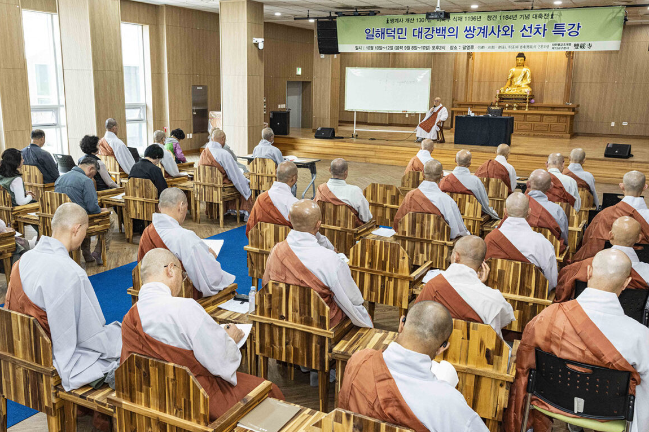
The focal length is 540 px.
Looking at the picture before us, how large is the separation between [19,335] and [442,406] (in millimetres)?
2066

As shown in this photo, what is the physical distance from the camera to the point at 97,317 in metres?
2.92

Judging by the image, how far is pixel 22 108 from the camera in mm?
10084

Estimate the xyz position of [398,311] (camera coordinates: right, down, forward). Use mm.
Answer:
(701, 910, 5138)

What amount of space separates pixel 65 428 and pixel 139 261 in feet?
3.68

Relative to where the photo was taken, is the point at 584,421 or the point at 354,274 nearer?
the point at 584,421

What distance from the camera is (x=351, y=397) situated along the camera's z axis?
79.7 inches

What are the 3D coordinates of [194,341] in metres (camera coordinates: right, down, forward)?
(-0.54, 0.53, 2.27)

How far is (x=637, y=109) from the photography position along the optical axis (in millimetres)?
15821

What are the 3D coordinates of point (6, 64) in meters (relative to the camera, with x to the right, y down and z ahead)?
(-5.71, -2.72, 9.76)

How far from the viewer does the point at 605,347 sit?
2492mm

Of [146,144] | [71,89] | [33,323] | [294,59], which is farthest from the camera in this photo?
[294,59]

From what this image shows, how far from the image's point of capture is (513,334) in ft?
12.3

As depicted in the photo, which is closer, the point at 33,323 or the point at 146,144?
the point at 33,323

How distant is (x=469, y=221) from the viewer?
6.18 m

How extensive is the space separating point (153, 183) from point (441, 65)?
13.4m

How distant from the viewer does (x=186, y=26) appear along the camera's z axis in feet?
46.2

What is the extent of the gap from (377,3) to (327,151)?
13.2 feet

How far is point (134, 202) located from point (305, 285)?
4118 millimetres

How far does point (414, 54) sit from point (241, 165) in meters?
11.0

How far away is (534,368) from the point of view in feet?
8.83

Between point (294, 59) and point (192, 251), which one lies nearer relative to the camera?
point (192, 251)

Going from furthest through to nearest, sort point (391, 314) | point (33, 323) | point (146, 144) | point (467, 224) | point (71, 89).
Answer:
point (146, 144) → point (71, 89) → point (467, 224) → point (391, 314) → point (33, 323)
